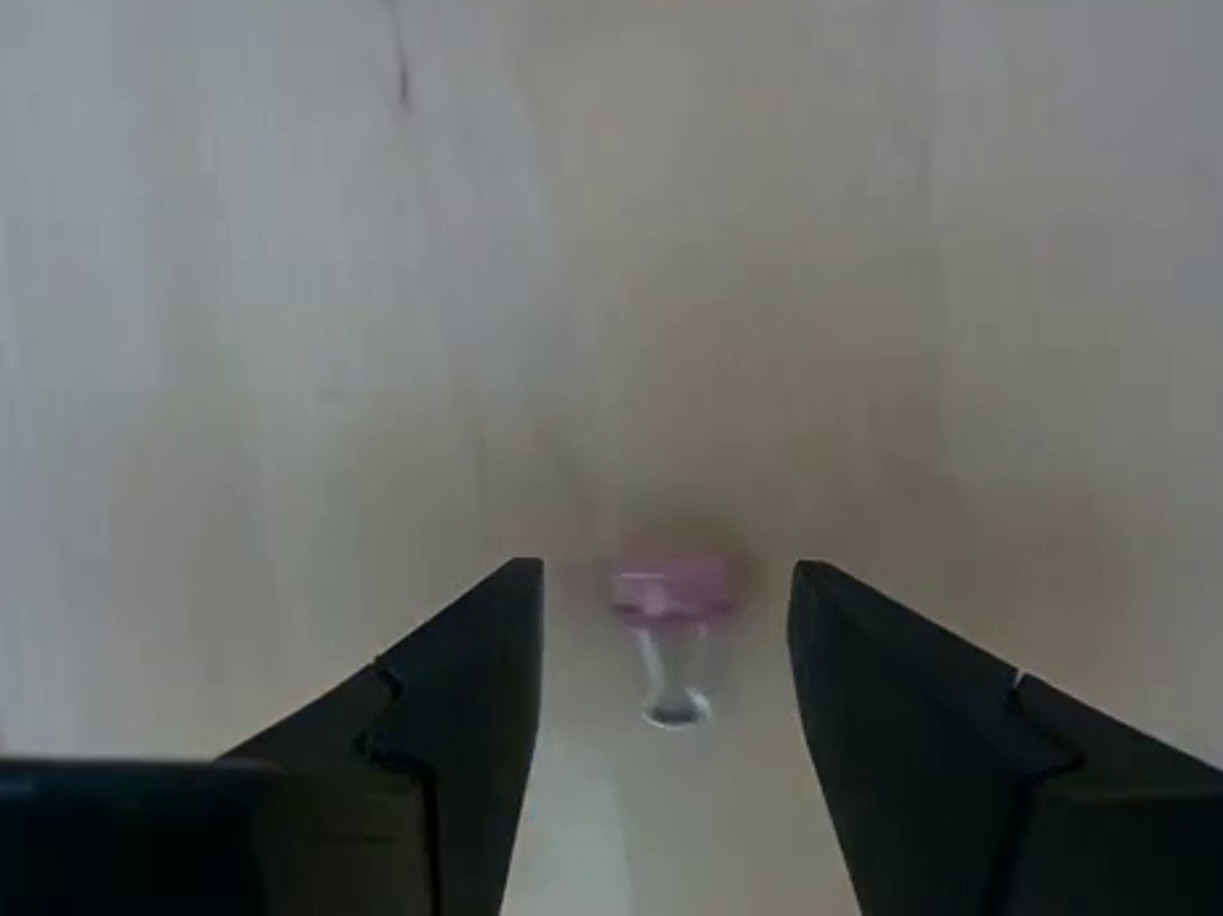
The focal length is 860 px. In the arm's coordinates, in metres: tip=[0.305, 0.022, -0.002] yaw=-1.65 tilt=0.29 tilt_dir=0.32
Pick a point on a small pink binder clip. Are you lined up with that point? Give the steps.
Small pink binder clip: pixel (669, 596)
Going straight down, the gripper lands at: (667, 578)
Gap right in the picture ≈ 0.000 m
Gap up in the picture ≈ -0.002 m
Picture right, in the arm's axes = (cos(yaw), sin(yaw)) = (cos(-1.65), sin(-1.65)) = (-0.079, -0.997)
Picture up, in the arm's axes = (-sin(yaw), cos(yaw)) = (0.997, -0.079)
Move = gap right · picture right + gap up · picture up = 0.000 · (-0.079, -0.997) + (-0.002) · (0.997, -0.079) = (-0.002, 0.000) m
Goal = tip + move = (0.305, 0.022) + (-0.002, 0.000) = (0.303, 0.022) m
Length of the move = √((-0.002)² + 0.000²) = 0.002 m
Lined up (within 0.02 m)? 0.002 < 0.02, so yes
